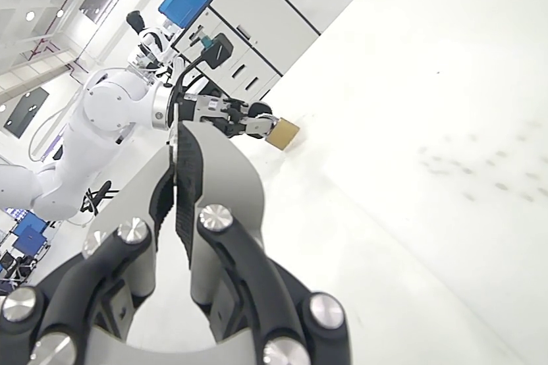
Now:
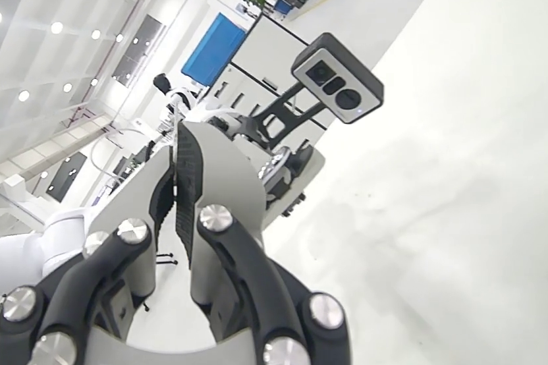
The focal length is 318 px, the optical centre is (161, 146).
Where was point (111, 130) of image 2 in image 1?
[76, 67]
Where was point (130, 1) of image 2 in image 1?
out of view
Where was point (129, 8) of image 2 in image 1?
out of view
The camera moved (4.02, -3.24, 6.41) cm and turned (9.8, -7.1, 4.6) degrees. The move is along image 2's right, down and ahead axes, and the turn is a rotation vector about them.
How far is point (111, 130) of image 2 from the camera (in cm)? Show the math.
Same point in image 1: (76, 67)
Lens distortion: small
With the camera's turn undone = (76, 67) rotated by (-9.8, 7.1, -4.6) degrees = (115, 129)
Disparity in x = 115 - 111 = 4 px, too small to triangulate
Estimated depth ≈ 593.9 cm
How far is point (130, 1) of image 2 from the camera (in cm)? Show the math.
Same point in image 1: out of view, so can't triangulate
Estimated depth ≈ 608.2 cm
